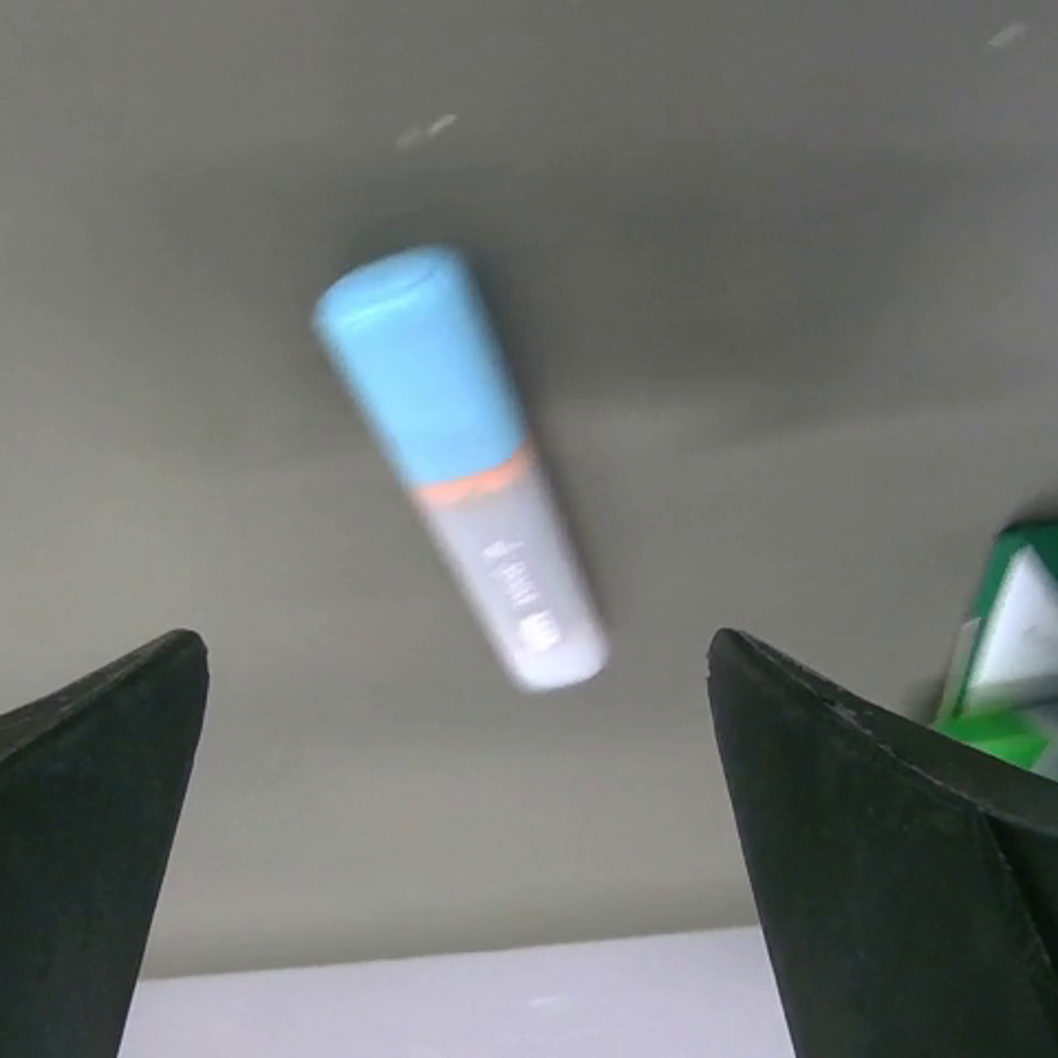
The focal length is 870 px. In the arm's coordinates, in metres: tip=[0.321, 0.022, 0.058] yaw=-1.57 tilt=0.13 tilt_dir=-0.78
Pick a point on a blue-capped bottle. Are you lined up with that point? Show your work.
Blue-capped bottle: pixel (404, 329)
Spot straight below the gripper: (442, 532)
Error right in the image: about -0.005 m
Error up in the image: about 0.047 m
Image right, in the arm's axes = (cos(yaw), sin(yaw)) = (cos(-1.57), sin(-1.57)) = (0.001, -1.000)
Image up, in the arm's axes = (-sin(yaw), cos(yaw)) = (1.000, 0.001)
Move = error right * image right + error up * image up = -0.005 * (0.001, -1.000) + 0.047 * (1.000, 0.001) = (0.047, 0.005) m
New position = tip + move = (0.321, 0.022) + (0.047, 0.005) = (0.368, 0.027) m
Length of the move = sqrt(0.047^2 + 0.005^2) = 0.047 m
Lined up (within 0.02 m)? 0.047 >= 0.02, so no
